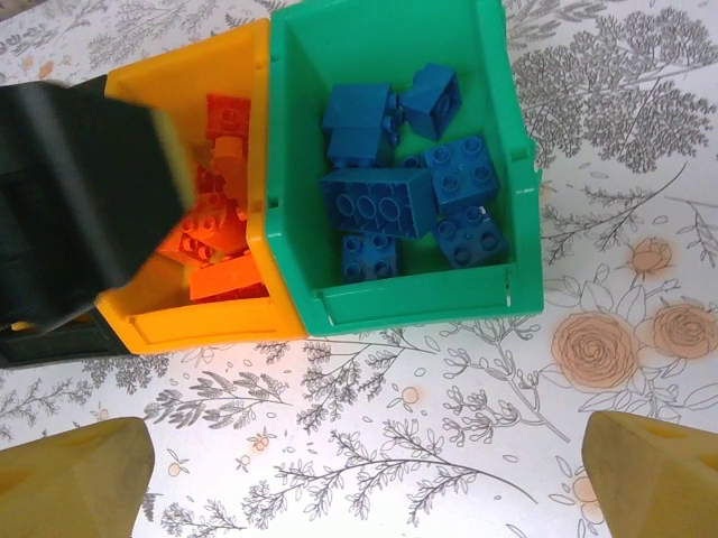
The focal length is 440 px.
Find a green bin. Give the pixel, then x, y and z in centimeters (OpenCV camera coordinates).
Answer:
(415,296), at (2.6, 1.4, 21.4)

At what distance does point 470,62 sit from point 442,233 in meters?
0.121

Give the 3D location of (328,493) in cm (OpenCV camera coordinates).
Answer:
(-1.9, 12.4, 24.0)

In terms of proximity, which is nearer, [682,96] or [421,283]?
[421,283]

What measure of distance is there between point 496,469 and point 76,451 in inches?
7.74

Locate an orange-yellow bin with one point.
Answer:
[203, 319]

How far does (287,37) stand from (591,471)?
0.809ft

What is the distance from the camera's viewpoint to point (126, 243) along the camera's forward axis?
13.3cm

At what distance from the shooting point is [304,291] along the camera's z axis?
0.719ft

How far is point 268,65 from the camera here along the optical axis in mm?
240

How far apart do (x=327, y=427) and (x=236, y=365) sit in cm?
7.4

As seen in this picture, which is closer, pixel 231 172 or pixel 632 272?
pixel 632 272

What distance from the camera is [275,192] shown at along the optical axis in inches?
8.29

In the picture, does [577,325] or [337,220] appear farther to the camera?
[337,220]

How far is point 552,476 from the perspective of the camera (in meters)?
0.209

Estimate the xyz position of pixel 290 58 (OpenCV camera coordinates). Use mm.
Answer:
(-40, -116, 241)

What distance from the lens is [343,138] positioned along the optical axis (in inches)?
10.27

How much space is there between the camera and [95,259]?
12.9 centimetres

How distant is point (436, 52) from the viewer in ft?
0.877
